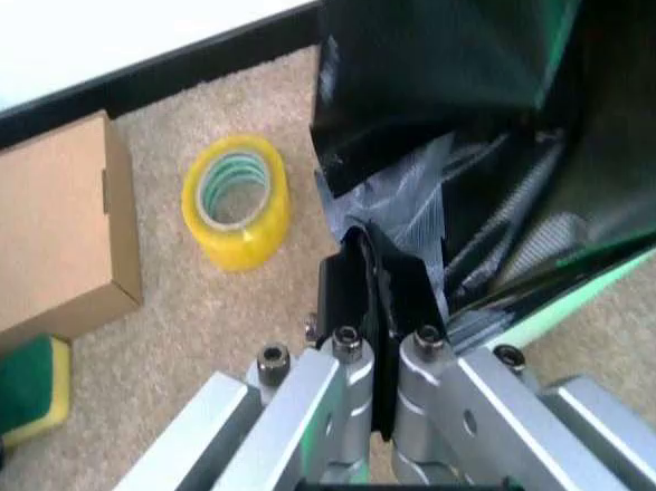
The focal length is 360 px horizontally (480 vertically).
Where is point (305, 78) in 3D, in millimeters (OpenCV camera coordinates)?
(-32, -180, 523)

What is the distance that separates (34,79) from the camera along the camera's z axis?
1.540 ft

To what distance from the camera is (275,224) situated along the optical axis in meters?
0.415

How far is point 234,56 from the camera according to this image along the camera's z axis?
0.523 m

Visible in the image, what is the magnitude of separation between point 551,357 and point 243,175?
1.240 ft

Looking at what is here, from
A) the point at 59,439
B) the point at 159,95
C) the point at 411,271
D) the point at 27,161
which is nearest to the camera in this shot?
the point at 411,271

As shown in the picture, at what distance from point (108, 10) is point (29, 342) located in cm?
30.1

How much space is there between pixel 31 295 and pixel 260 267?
0.755 ft

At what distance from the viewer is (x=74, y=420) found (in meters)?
0.373

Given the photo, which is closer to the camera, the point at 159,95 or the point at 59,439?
the point at 59,439

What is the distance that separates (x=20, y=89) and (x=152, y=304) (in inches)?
11.31

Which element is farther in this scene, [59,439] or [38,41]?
[38,41]

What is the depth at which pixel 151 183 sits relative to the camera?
0.481 m

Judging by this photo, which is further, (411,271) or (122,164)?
(122,164)

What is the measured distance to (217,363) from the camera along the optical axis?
38.7 cm

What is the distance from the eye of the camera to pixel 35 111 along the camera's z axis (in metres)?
0.490

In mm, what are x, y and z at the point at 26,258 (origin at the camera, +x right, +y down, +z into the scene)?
(-319, 10, 385)

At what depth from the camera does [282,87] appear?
52.1 cm

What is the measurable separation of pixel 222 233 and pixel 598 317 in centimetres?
40.4

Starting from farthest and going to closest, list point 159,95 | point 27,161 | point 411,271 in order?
point 159,95 > point 27,161 > point 411,271

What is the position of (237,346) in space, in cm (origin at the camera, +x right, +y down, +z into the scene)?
(-9.7, 8.2, 39.3)

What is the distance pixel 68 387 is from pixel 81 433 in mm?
40

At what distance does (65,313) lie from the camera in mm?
375
